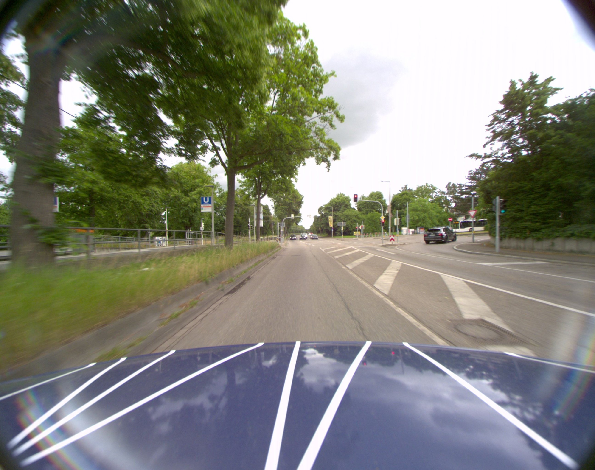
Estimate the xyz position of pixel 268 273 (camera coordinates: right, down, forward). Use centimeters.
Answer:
(-136, 162, 938)

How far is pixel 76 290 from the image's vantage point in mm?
3075

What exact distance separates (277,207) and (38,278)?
172 feet

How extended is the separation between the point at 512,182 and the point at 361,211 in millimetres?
62412

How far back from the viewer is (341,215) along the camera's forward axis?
73418 millimetres

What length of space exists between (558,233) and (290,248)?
69.1ft

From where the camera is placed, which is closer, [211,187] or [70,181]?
[70,181]

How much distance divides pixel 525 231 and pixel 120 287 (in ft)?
62.3

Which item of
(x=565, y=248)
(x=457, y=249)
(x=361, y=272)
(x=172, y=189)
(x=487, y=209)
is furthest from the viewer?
(x=487, y=209)

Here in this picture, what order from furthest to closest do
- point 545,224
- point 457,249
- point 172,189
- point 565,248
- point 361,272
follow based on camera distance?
point 457,249, point 545,224, point 565,248, point 361,272, point 172,189

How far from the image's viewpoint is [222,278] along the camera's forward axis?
682 cm

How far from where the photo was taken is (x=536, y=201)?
38.7ft

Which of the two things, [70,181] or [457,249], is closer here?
[70,181]

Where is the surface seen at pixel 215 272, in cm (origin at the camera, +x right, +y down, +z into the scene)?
(-259, 111, 650)

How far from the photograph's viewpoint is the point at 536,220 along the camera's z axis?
12035mm

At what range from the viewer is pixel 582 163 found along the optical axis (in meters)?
9.33

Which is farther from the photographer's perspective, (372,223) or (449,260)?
(372,223)

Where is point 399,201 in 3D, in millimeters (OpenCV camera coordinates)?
(35663, -12644, 74126)

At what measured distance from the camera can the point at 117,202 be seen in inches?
790

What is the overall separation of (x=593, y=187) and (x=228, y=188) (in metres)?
16.9

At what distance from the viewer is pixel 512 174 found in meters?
12.5

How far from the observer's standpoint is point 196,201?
3189 cm

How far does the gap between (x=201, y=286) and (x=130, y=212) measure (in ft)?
91.3
